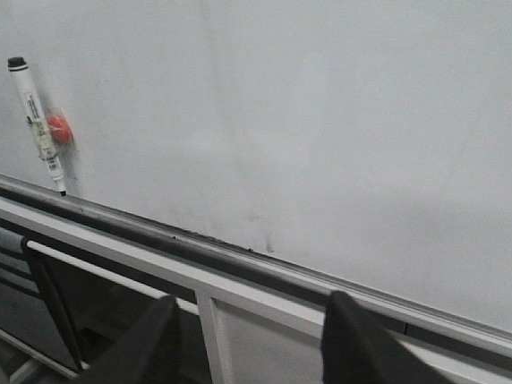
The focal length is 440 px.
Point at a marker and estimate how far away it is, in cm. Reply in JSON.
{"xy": [17, 64], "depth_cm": 36.5}
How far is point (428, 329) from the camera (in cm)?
31.3
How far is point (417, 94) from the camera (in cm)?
23.5
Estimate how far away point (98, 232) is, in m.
0.493
